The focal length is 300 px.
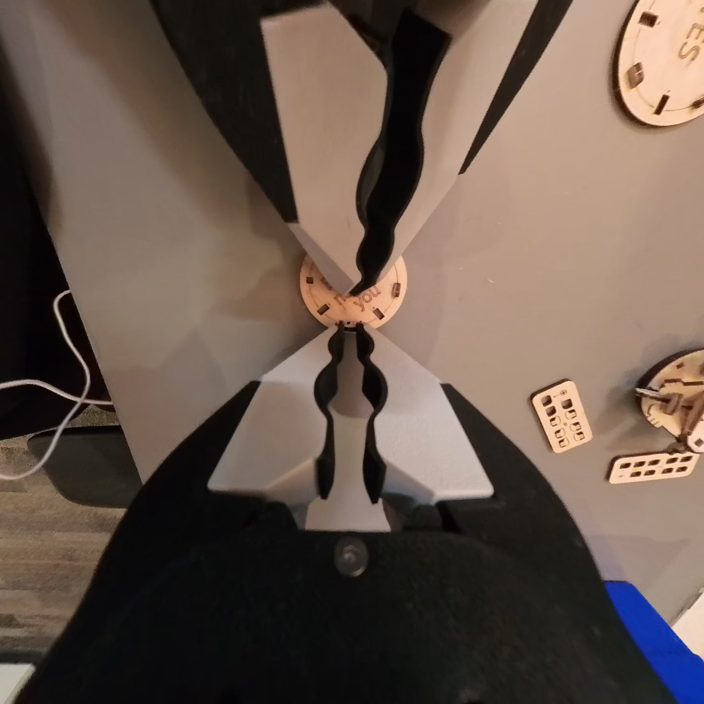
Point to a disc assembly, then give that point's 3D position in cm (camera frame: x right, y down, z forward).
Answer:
(677, 392), at (16.9, 2.1, 15.3)

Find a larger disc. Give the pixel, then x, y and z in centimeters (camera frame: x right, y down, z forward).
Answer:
[662,65], at (11.7, -10.8, 11.1)

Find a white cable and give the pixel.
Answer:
[69,342]

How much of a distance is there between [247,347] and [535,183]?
6.34 inches

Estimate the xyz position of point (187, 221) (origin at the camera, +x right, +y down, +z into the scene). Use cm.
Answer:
(-7.6, -6.1, 13.7)

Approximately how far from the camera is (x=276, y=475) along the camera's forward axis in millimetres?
67

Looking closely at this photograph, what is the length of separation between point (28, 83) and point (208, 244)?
0.081 m

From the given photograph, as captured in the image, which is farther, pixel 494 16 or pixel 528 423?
pixel 528 423

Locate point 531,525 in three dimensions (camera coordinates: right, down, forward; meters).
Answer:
(0.035, 0.034, 0.058)

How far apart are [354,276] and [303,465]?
0.075 m

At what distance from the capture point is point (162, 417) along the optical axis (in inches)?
7.33

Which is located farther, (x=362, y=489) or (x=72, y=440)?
(x=72, y=440)

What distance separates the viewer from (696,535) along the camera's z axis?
0.791 ft

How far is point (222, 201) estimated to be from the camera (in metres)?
0.133

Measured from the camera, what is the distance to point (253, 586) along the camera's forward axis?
46 millimetres

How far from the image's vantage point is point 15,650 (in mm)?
1891

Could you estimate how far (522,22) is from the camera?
6.6 cm

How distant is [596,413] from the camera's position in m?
0.187

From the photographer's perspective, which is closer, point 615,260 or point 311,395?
point 311,395

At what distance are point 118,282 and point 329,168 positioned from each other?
0.445 ft
